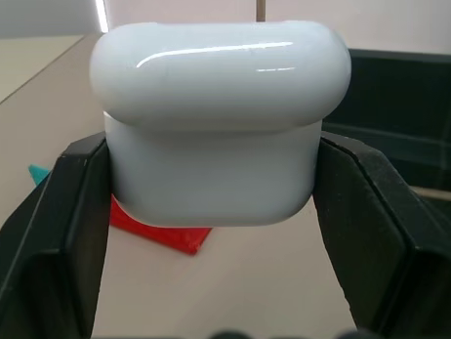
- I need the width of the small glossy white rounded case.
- 0.046 m
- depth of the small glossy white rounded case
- 0.074 m
